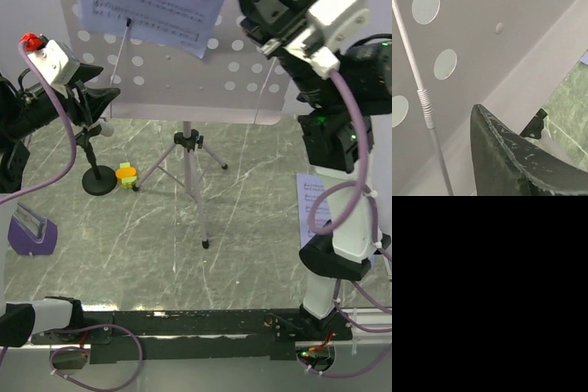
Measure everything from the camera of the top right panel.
[request] Tell me how far into the scene point x=524, y=114 sits, measured from the camera.
[1] 40 centimetres [2] 25 centimetres
[reply] 2
[request] Tell me how far into the scene point x=393, y=1 sits, measured from the camera.
[1] 10 centimetres [2] 22 centimetres [3] 34 centimetres [4] 15 centimetres
[reply] 4
[request] Tell me how far into the scene point x=401, y=111 sits, measured from the camera.
[1] 56 centimetres [2] 96 centimetres [3] 32 centimetres [4] 19 centimetres
[reply] 4
